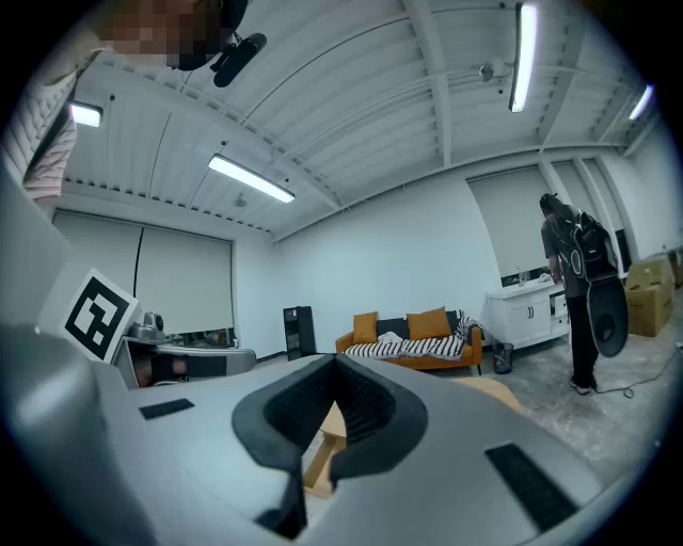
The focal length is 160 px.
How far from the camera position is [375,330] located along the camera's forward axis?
7.217ft

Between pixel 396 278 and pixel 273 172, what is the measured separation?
2313mm

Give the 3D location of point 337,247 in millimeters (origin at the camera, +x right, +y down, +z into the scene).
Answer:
(-15, -486, 2871)

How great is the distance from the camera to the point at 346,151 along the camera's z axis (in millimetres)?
1794

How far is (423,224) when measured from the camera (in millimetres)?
2174

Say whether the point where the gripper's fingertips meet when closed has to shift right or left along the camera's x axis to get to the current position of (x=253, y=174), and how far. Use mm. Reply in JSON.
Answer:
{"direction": "left", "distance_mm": 939}

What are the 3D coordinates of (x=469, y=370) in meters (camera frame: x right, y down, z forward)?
(1.440, 1.058, 1.331)

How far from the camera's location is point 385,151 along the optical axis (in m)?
1.83

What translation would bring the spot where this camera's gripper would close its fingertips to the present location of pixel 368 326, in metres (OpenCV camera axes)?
(0.441, 0.698, 2.131)

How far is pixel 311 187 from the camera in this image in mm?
2122

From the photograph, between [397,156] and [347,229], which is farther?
[347,229]

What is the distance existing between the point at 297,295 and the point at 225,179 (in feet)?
7.84

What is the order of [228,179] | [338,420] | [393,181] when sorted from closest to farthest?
1. [338,420]
2. [228,179]
3. [393,181]

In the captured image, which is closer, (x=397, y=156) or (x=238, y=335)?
(x=397, y=156)

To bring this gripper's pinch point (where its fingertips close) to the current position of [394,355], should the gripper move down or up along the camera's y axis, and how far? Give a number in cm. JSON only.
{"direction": "down", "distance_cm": 82.4}

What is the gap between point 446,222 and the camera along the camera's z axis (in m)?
2.00

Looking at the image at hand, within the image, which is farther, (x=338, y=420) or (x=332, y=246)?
(x=332, y=246)

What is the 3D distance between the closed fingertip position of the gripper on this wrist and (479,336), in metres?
1.82

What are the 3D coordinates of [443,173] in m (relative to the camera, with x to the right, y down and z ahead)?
(1.665, -1.617, 2.042)

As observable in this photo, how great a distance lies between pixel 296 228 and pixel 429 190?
258.5 cm

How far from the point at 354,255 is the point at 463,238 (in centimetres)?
167.8

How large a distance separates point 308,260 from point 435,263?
2.25 meters

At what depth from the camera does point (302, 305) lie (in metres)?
3.13

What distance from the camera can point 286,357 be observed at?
302.3 centimetres

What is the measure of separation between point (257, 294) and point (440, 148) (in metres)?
4.01

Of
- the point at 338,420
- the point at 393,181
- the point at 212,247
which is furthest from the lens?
the point at 212,247

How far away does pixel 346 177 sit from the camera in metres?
2.27
